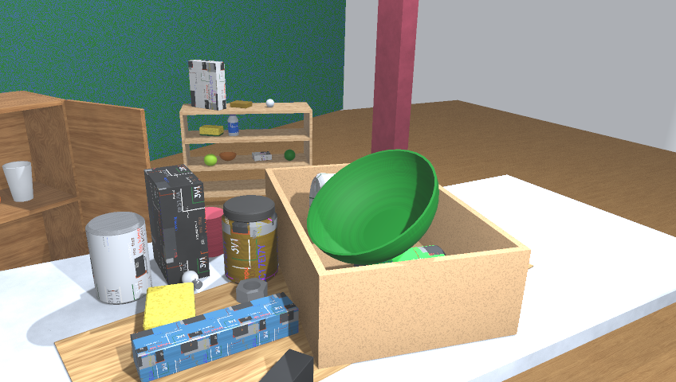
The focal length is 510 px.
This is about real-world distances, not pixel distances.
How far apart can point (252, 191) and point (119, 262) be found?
1832mm

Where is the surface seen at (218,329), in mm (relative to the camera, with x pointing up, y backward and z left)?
(-159, -578, 136)

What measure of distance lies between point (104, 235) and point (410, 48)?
1.67 metres

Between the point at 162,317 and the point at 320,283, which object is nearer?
the point at 320,283

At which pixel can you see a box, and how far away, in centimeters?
(177, 221), 71.3 centimeters

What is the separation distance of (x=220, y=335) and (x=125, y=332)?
0.462 feet

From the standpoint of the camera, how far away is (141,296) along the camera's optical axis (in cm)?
70.0

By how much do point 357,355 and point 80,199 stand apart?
1246mm

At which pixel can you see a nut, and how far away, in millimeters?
(251, 290), 690 millimeters

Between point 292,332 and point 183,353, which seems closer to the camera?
point 183,353

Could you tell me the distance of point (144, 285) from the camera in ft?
2.30

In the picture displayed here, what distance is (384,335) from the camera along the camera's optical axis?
584mm

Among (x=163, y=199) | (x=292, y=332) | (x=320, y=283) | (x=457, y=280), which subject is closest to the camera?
(x=320, y=283)

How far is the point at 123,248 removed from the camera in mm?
663

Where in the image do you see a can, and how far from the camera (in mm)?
[119,257], 664 mm

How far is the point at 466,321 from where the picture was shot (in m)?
0.61

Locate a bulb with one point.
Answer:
(191, 278)

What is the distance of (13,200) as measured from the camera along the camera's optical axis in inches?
58.17

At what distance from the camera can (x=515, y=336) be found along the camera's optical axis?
0.64m

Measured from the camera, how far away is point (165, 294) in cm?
66.1

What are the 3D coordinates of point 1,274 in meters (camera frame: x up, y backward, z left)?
(-0.125, -0.757, 0.503)
